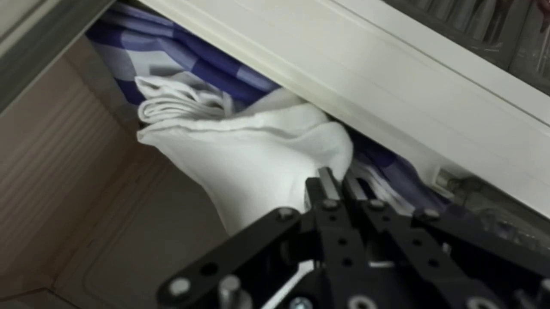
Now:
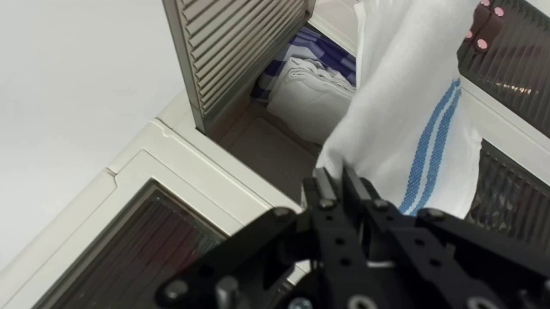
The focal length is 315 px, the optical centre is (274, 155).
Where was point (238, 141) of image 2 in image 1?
[146, 196]
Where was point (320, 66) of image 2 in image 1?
[203, 85]
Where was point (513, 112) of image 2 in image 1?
out of view
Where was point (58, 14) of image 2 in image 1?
out of view
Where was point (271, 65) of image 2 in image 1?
[123, 86]
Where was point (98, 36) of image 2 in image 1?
out of view
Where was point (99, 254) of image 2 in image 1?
out of view
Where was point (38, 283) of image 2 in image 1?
out of view
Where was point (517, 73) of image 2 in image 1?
out of view
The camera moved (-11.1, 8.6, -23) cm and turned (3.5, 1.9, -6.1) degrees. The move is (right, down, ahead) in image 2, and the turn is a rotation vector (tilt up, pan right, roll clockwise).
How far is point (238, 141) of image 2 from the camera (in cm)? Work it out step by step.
In image 1: (146, 196)
Lens distortion: small
With the camera's turn undone = (146, 196) rotated by (-3.5, -1.9, 6.1) degrees = (128, 202)
Shift in x = 128 - 238 = -110 px
Pixels from centre = 128 - 274 = -146 px
Depth = (focal length * move right - pixels from centre * move ahead) / shift = (315 * (-11.1) - (-146) * (-23)) / (-110) = (-3496.5 - 3358) / (-110) = -6854.5 / (-110) = 62.3 cm
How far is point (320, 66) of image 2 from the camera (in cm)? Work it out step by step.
In image 1: (203, 85)
Lens distortion: small
With the camera's turn undone = (203, 85) rotated by (-3.5, -1.9, 6.1) degrees = (200, 97)
Shift in x = 200 - 320 = -120 px
Pixels from centre = 200 - 274 = -74 px
Depth = (focal length * move right - pixels from centre * move ahead) / shift = (315 * (-11.1) - (-74) * (-23)) / (-120) = (-3496.5 - 1702) / (-120) = -5198.5 / (-120) = 43.3 cm
